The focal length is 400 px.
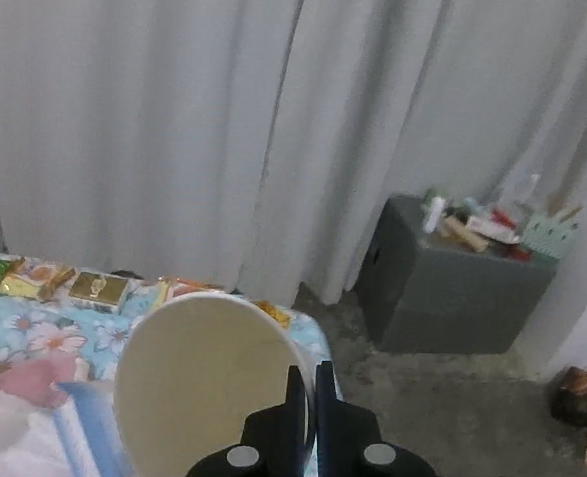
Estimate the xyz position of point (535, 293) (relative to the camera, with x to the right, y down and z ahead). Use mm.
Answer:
(815, 167, 1158)

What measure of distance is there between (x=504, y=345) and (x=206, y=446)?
1.431 meters

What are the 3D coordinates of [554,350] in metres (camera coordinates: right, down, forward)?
(0.942, 0.382, 1.174)

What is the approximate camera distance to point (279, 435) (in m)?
0.084

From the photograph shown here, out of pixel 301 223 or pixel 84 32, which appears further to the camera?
pixel 301 223

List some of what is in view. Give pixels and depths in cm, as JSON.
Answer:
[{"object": "cream paper cup", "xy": [207, 377], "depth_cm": 13.9}, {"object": "grey cabinet", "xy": [447, 299], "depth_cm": 112.8}]

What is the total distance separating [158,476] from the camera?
0.387 ft

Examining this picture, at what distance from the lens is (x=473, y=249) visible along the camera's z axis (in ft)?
3.531

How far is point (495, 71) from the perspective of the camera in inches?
42.18

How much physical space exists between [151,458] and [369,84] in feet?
3.509

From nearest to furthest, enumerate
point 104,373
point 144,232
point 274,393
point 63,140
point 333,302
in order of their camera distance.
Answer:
point 274,393
point 104,373
point 63,140
point 144,232
point 333,302

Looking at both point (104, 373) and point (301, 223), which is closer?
point (104, 373)

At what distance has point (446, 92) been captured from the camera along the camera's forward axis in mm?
1105

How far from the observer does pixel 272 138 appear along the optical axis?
1.104 meters

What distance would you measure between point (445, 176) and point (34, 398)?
1.292 m

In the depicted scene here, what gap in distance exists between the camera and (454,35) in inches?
39.39

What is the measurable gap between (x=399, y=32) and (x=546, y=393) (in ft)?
4.200

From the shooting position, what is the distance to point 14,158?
39.91 inches
